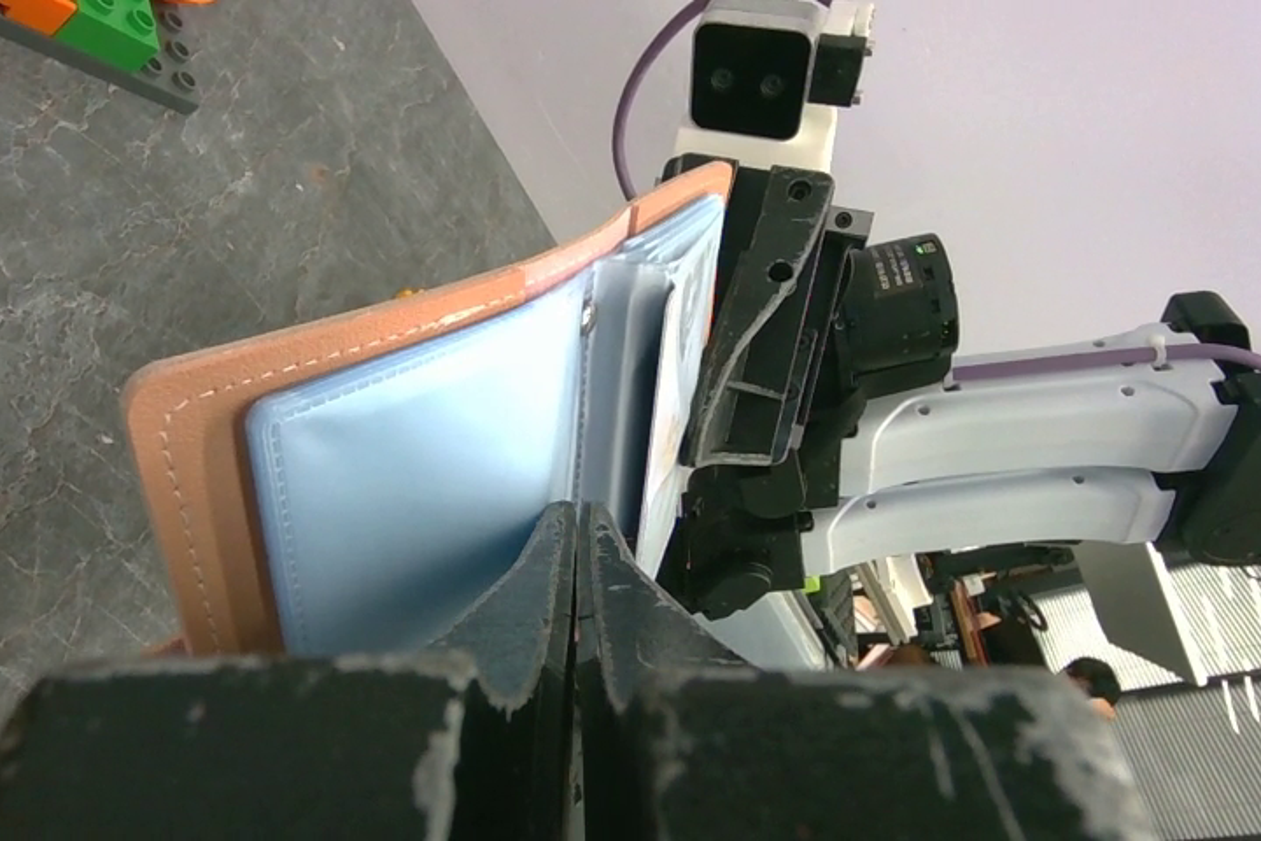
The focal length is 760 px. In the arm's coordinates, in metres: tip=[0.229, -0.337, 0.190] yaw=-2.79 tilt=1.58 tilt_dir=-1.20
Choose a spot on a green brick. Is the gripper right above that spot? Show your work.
Green brick: pixel (118, 42)
Where the gripper would land: (85, 710)
Gap right in the image ≈ -0.104 m (as if seen from straight overhead; perspective puts the point's pixel right of the landing spot)
Gap up in the image ≈ 0.227 m
Image right, in the arm's axes = (cos(yaw), sin(yaw)) = (cos(-2.79), sin(-2.79)) = (-0.939, -0.344)
Image up, in the arm's axes = (-sin(yaw), cos(yaw)) = (0.344, -0.939)
Move = gap right · image right + gap up · image up = -0.104 · (-0.939, -0.344) + 0.227 · (0.344, -0.939) = (0.176, -0.177) m
New position = tip + move = (0.229, -0.337) + (0.176, -0.177) = (0.405, -0.514) m
Length of the move = √(0.176² + (-0.177)²) = 0.250 m
Lined up (within 0.02 m)? 0.250 ≥ 0.02, so no
